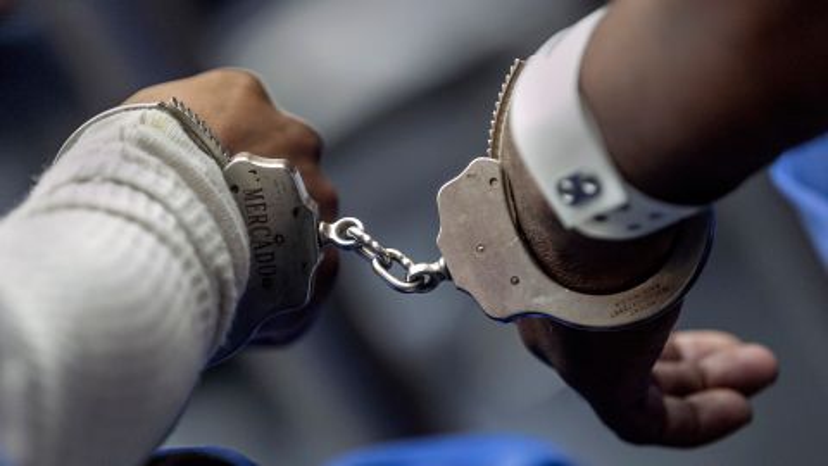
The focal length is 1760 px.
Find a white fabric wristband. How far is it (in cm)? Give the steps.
Position in the image: (578, 147)
Opposite edges: (533, 56), (621, 239)
Apparent size = √((621 − 533)² + (239 − 56)²) = 203 px
Physical size ≈ 7.0 cm
Distance = focal length × physical size / apparent size = 1760 × 7.0 / 203 = 60.7 cm
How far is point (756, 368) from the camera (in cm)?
86.9
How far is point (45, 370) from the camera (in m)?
0.534
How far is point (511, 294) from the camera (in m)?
0.674
